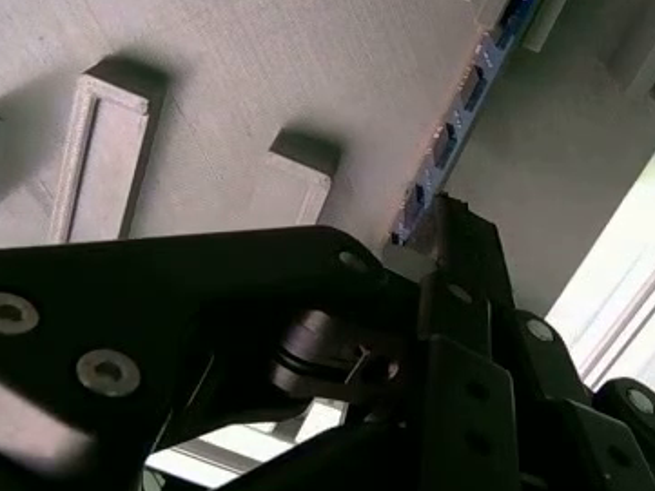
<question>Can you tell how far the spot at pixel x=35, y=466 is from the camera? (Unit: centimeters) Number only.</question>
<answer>7.3</answer>
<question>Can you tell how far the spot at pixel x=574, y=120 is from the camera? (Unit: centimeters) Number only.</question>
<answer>17.7</answer>
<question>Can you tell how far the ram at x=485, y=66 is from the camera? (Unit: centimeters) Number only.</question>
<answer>15.5</answer>
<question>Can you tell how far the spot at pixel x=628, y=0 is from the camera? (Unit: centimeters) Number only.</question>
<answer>16.2</answer>
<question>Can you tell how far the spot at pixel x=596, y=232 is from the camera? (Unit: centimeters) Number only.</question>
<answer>19.1</answer>
